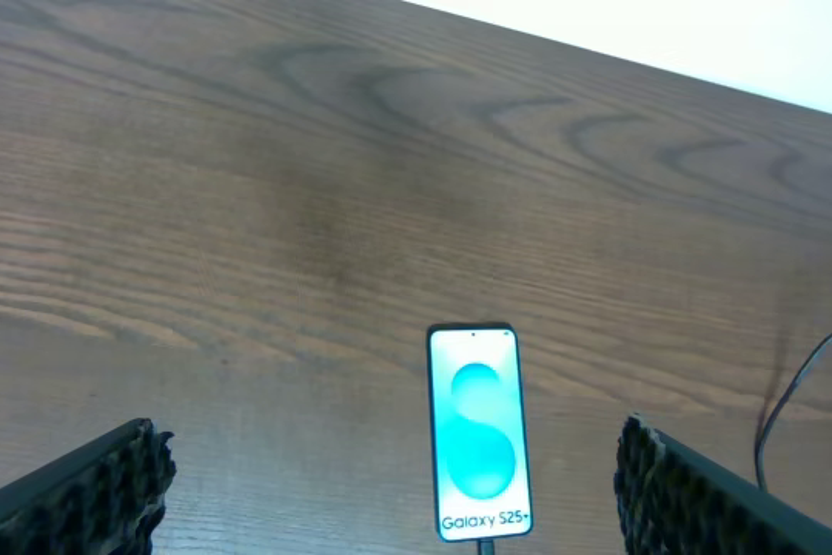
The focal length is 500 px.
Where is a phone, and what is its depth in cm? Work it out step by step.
Pixel: (481, 475)
Edge pixels: (432, 433), (524, 427)
Size in the image = √((524 − 432)² + (433 − 427)²) = 92 px
Actual size ≈ 7.4 cm
Distance = focal length × actual size / size in the image = 500 × 7.4 / 92 = 40.2 cm
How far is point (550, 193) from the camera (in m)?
0.461
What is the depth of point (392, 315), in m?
0.403
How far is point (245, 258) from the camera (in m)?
0.389
